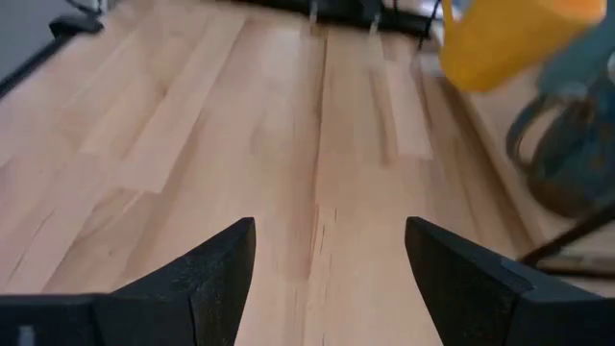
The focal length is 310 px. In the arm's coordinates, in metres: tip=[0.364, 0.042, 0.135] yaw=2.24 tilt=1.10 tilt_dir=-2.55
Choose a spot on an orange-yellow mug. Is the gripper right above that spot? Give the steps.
Orange-yellow mug: at (509, 33)
Going straight down, the gripper lands at: (288, 341)
Gap right in the picture ~ 0.157 m
Gap up in the picture ~ 0.198 m
Picture right, in the arm's axes = (cos(yaw), sin(yaw)) = (cos(2.24), sin(2.24)) = (-0.620, 0.784)
Picture up, in the arm's axes = (-sin(yaw), cos(yaw)) = (-0.784, -0.620)
Move = gap right * picture right + gap up * picture up = 0.157 * (-0.620, 0.784) + 0.198 * (-0.784, -0.620) = (-0.253, 0.000) m
New position = tip + move = (0.364, 0.042) + (-0.253, 0.000) = (0.111, 0.042) m
Distance to move = sqrt((-0.253)**2 + 0.000**2) = 0.253 m
Lined up (within 0.02 m)? 0.253 >= 0.02, so no
